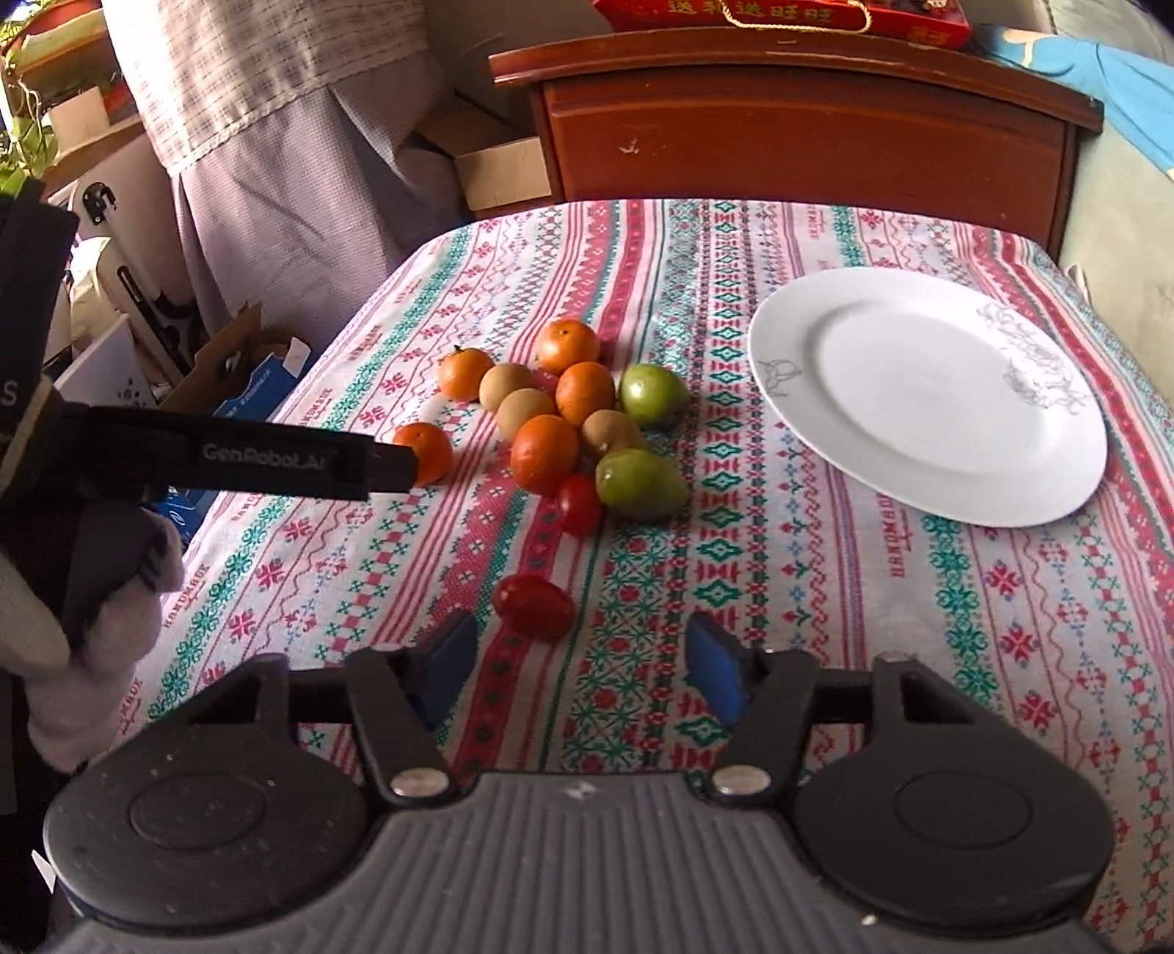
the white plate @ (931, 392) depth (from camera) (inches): 9
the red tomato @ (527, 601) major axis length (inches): 1
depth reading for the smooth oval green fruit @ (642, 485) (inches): 8
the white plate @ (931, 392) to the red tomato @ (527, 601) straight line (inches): 9
